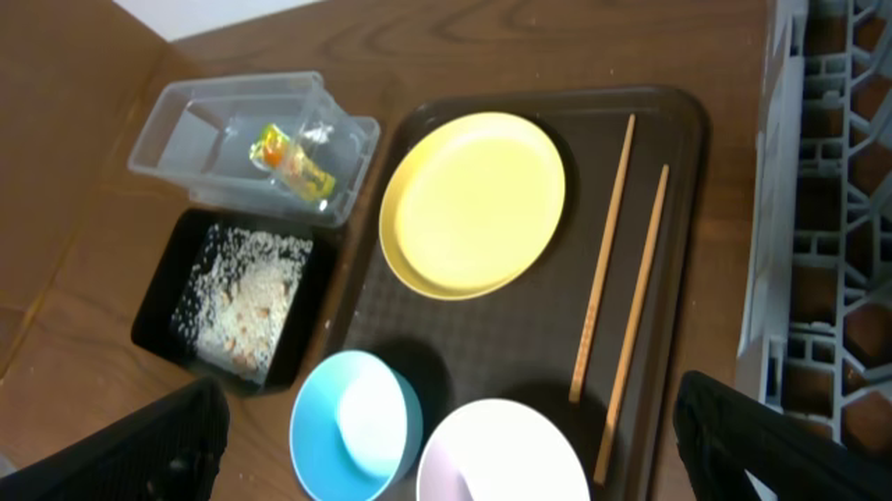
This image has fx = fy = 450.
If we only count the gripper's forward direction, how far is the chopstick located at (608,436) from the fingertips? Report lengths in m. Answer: 0.156 meters.
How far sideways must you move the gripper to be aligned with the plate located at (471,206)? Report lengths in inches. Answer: 1.0 inches to the right.
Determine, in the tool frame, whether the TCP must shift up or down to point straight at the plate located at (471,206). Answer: Down.
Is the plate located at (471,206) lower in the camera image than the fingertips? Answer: No.
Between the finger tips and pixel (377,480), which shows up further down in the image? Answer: Pixel (377,480).
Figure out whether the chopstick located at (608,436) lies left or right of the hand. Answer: Right.
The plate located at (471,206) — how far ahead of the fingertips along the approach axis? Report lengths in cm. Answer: 33.2 centimeters.
